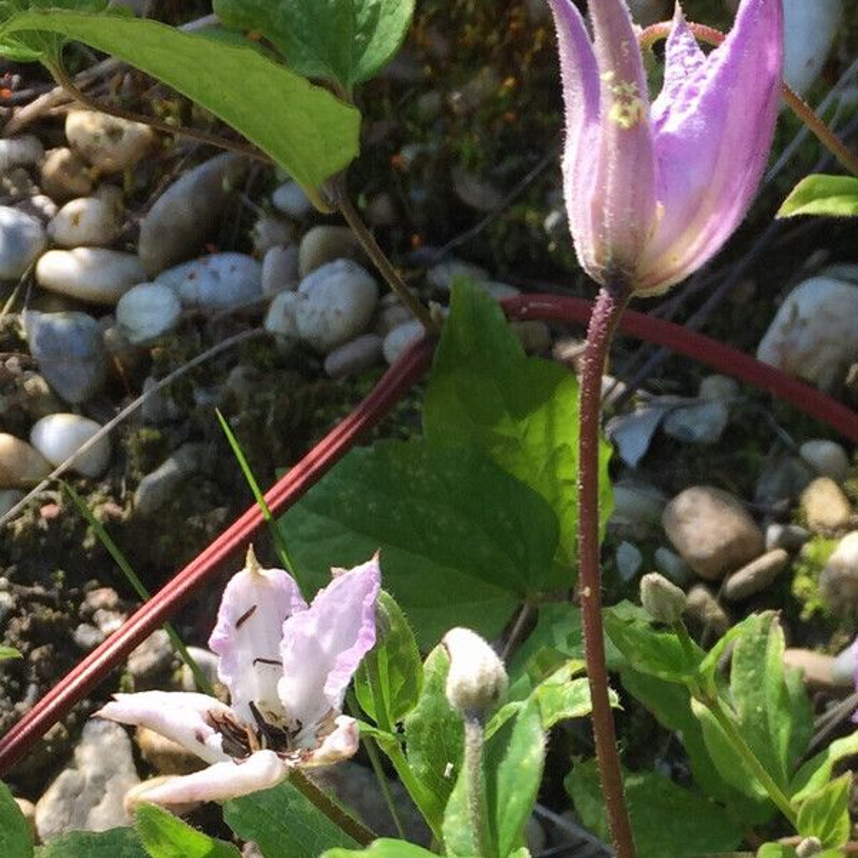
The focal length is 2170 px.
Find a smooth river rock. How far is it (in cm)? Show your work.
Position in the image: (712, 531)
Edge pixels: (671, 501), (751, 559)
Size in the image = sqrt((751 - 671)**2 + (559 - 501)**2) = 99 px
Real size ~ 2.1 cm
Depth = focal length * real size / size in the image = 2170 * 2.1 / 99 = 46.0 cm
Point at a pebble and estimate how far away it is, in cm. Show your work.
Position in the image: (90, 784)
Edge pixels: (47, 841), (125, 731)
Size in the image = sqrt((125 - 47)**2 + (841 - 731)**2) = 135 px
Real size ~ 2.9 cm
Depth = focal length * real size / size in the image = 2170 * 2.9 / 135 = 46.6 cm
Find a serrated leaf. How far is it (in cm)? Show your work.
Position in the image: (509, 412)
Edge pixels: (452, 295), (572, 578)
Size in the image = sqrt((572 - 452)**2 + (578 - 295)**2) = 307 px
Real size ~ 6.3 cm
Depth = focal length * real size / size in the image = 2170 * 6.3 / 307 = 44.5 cm
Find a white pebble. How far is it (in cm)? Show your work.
Position in the image: (70, 442)
Edge pixels: (35, 425), (109, 461)
Size in the image = sqrt((109 - 35)**2 + (461 - 425)**2) = 82 px
Real size ~ 2.0 cm
Depth = focal length * real size / size in the image = 2170 * 2.0 / 82 = 52.9 cm
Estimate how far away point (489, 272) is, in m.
0.529
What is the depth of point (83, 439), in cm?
52.0
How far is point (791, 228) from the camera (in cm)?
50.2
